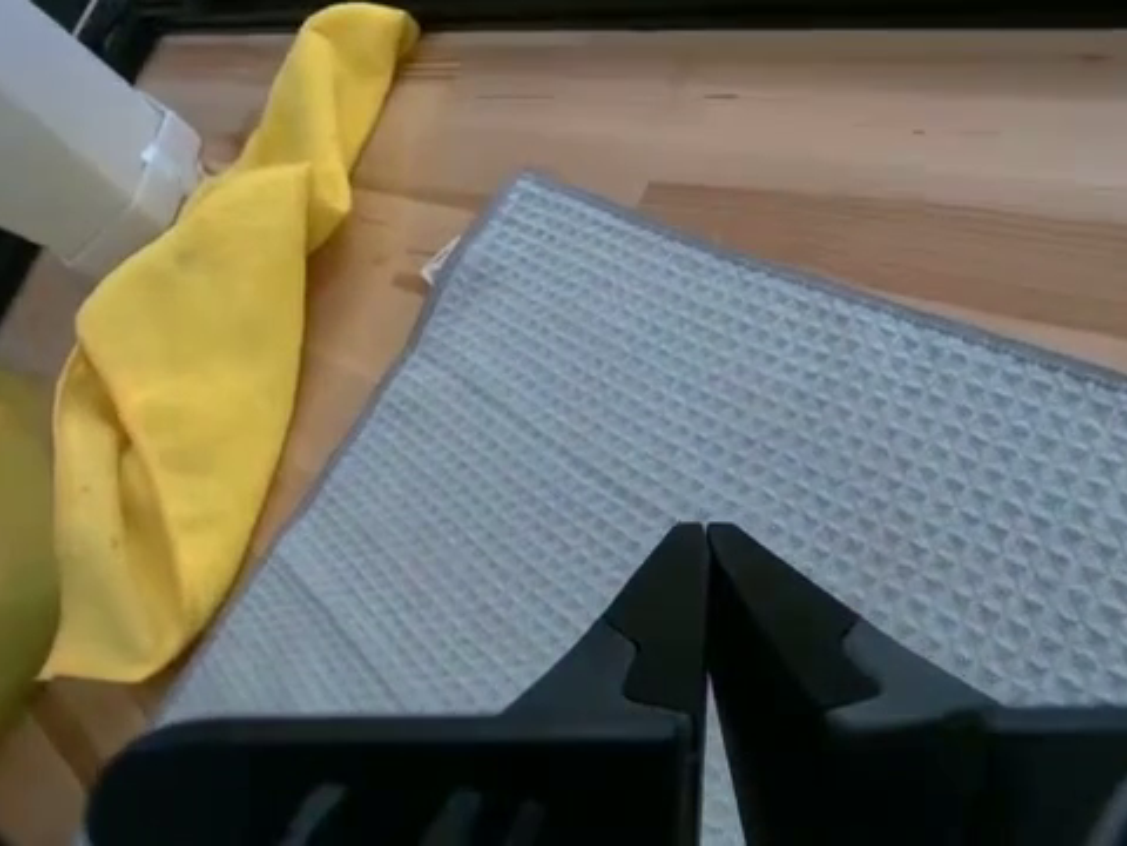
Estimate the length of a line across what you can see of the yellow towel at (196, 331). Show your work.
Real span ≈ 31.9 cm
Edge pixels: (84, 675), (286, 56)
Span in pixels = √((286 − 84)² + (675 − 56)²) = 651 px
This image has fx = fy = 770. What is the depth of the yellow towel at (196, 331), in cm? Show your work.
Distance = focal length × real span ÷ span in pixels = 770 × 31.9 ÷ 651 = 37.7 cm
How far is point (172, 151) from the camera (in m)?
0.486
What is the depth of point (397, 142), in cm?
39.6
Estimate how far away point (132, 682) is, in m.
0.357
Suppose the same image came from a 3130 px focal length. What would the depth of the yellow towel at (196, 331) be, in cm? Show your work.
Distance = focal length × real span ÷ span in pixels = 3130 × 31.9 ÷ 651 = 153.4 cm
